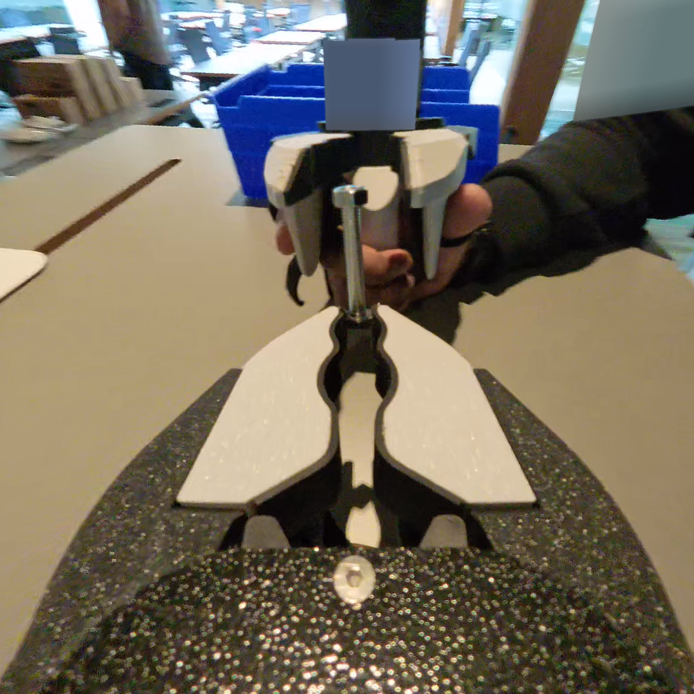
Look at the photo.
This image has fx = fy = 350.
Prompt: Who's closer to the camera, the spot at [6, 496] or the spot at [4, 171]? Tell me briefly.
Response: Should be the spot at [6, 496].

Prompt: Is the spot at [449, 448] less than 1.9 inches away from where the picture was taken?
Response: No

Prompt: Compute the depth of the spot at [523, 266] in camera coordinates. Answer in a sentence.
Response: It's 12.0 inches away.

